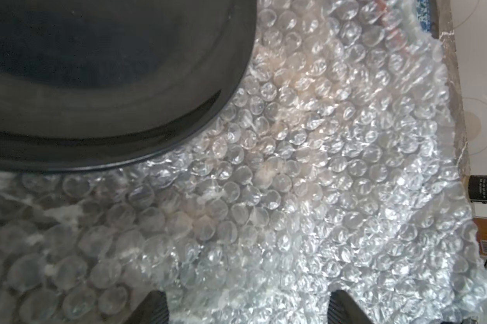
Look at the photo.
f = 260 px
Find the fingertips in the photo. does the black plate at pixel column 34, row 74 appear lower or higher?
higher
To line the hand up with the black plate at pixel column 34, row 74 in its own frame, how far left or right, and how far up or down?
6.6cm to the left; 7.3cm up
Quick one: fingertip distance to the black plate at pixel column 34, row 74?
about 10.1cm
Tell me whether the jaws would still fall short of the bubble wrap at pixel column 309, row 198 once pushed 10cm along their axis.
no
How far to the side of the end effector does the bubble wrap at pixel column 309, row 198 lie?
4.0cm to the right
